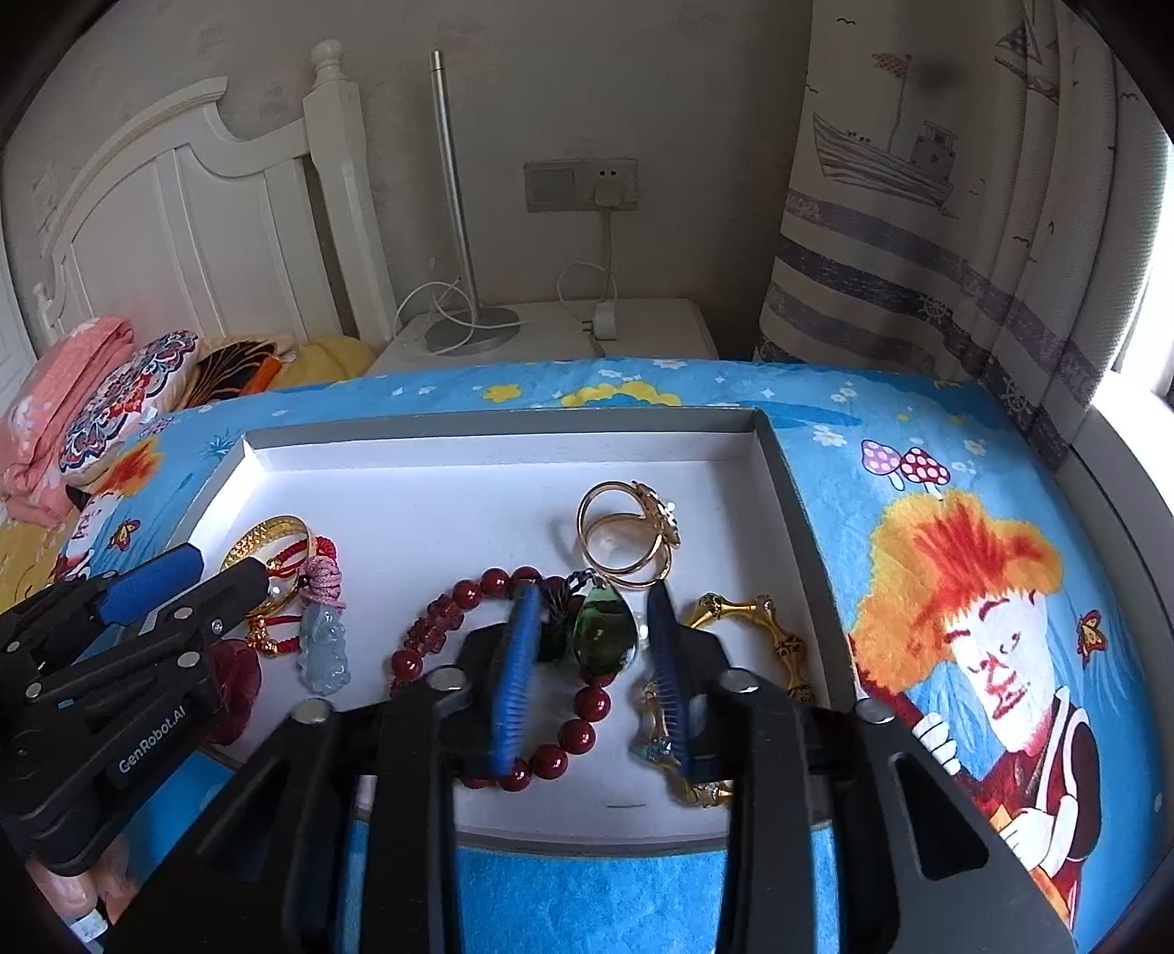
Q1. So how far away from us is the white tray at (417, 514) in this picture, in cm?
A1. 20.1 centimetres.

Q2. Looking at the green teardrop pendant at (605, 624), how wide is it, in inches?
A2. 0.8 inches.

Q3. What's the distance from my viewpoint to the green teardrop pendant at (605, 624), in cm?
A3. 14.0 centimetres.

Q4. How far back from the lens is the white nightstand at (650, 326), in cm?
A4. 64.8 centimetres.

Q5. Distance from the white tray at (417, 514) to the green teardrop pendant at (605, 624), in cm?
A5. 11.0 centimetres.

